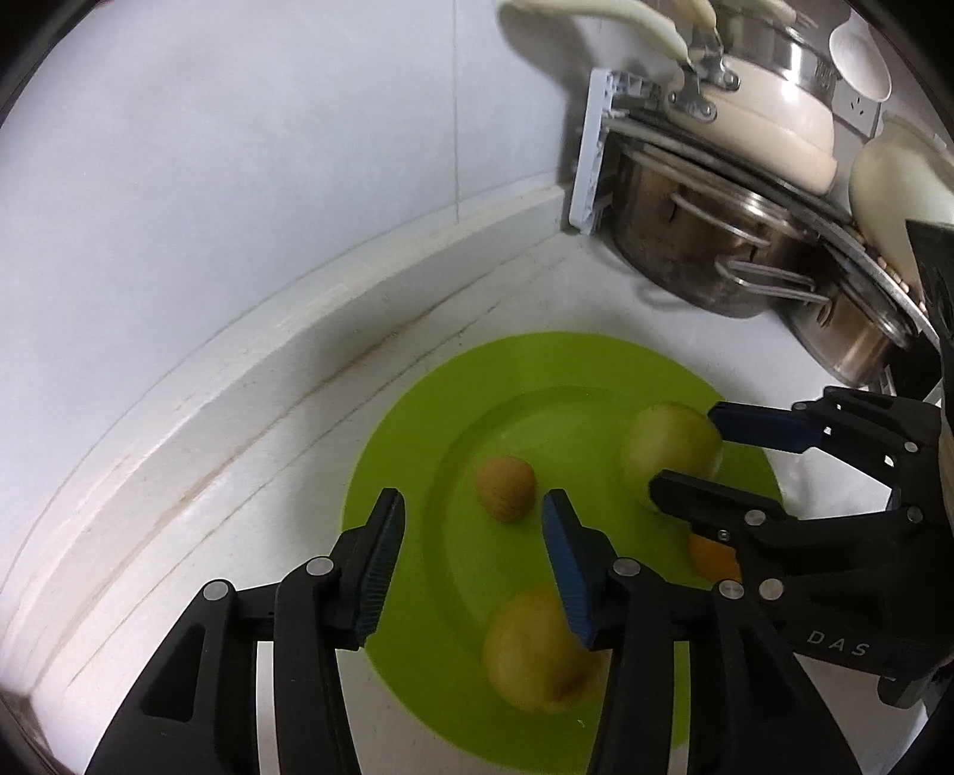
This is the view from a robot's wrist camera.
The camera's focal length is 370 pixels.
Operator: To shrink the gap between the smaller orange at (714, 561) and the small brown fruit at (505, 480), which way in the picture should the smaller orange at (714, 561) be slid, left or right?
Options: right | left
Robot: left
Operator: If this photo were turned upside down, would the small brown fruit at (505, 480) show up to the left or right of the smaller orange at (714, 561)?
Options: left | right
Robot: right
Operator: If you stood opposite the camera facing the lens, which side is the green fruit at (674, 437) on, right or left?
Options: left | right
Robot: left
